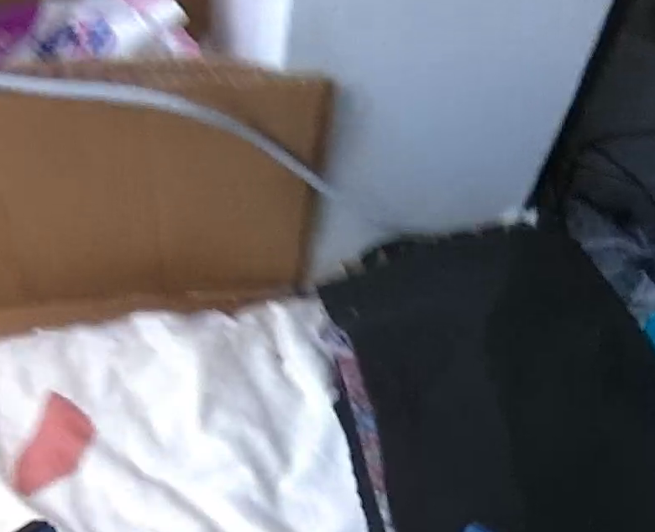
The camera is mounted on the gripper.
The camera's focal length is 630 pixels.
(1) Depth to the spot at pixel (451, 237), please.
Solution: 18.4 inches.
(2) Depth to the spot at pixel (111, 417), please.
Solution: 16.1 inches.
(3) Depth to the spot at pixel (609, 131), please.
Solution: 26.1 inches.
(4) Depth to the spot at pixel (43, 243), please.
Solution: 17.3 inches.
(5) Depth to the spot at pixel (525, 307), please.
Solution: 15.9 inches.
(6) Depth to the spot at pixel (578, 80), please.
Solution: 17.4 inches.
